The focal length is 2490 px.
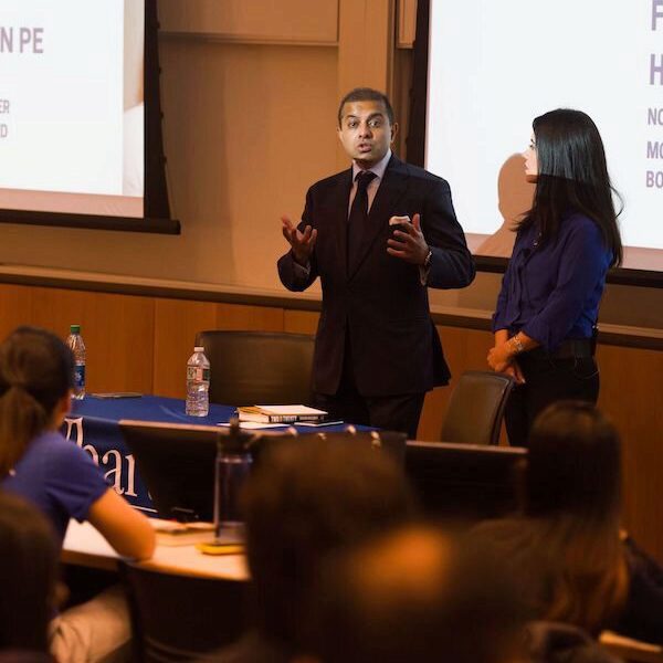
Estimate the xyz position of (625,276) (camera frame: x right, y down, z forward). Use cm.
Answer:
(112, -21, 947)

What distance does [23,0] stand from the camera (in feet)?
39.2

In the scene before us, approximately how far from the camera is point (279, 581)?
2736 millimetres

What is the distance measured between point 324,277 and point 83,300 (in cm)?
387

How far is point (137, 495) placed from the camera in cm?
745

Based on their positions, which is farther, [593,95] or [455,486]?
[593,95]

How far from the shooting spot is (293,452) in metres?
3.04

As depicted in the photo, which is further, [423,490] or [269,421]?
[269,421]

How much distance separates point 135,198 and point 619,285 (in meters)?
2.83

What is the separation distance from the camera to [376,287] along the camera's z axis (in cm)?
820

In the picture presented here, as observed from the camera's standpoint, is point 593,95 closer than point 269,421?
No

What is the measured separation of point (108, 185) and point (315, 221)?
3.49 meters

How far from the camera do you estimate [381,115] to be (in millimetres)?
8422

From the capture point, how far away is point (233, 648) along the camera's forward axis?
9.14 ft

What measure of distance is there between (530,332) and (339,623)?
5767 mm

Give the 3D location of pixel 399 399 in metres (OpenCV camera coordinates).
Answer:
(0.22, 0.22, 8.23)

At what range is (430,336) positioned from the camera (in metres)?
8.34

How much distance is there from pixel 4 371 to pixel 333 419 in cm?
337

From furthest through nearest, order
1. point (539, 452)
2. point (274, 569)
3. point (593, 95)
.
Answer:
point (593, 95)
point (539, 452)
point (274, 569)

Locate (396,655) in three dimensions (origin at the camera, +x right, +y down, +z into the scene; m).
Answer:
(0.06, 0.29, 2.20)

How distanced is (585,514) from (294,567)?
58.6 inches

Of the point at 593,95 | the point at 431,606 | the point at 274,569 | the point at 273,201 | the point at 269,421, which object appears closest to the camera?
the point at 431,606

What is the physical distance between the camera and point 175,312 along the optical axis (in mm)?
11689
